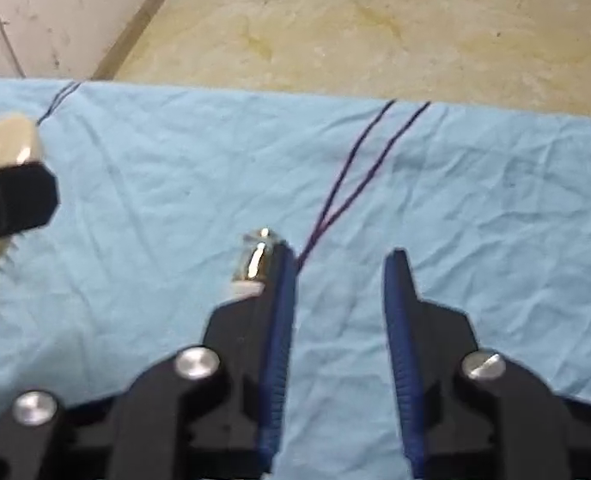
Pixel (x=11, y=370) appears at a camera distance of 19.5 cm.
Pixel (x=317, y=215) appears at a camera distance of 21.3 cm.
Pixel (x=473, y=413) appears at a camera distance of 7.8 cm.
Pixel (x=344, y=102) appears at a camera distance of 25.0 cm.
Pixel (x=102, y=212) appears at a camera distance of 24.0 cm.
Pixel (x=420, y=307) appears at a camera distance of 10.2 cm.
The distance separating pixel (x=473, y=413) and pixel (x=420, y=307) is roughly 2.8 cm.
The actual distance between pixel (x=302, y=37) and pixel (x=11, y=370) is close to 165.7 cm.
